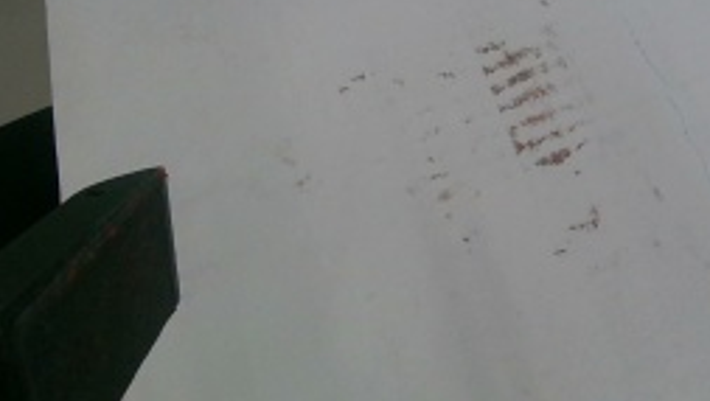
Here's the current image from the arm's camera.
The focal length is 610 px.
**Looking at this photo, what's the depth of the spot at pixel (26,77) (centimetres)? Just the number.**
117

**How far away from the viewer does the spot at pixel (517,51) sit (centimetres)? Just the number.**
30

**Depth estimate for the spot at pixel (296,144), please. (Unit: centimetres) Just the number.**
31

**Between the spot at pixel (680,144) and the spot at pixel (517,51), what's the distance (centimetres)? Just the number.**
9

